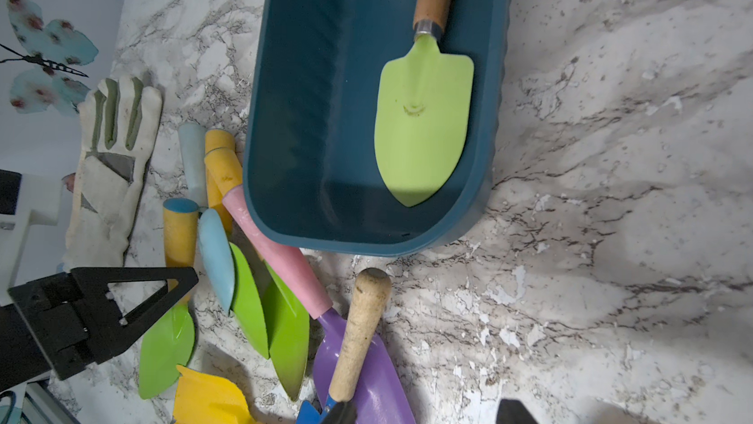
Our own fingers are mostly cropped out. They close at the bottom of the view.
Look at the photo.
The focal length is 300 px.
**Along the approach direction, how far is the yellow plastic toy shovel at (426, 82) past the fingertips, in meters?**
That'd be 0.17 m.

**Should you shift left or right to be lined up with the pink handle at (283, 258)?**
From what I can see, left.

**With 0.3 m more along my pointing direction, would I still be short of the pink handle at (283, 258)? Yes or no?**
No.

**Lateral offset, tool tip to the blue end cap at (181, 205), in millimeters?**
210 mm left, more or less.

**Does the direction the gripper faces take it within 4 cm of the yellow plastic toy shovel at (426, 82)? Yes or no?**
No.

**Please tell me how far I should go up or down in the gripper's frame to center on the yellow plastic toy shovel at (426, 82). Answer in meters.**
Move the gripper 0.09 m up.

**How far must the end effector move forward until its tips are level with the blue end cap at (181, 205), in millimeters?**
188 mm ahead.

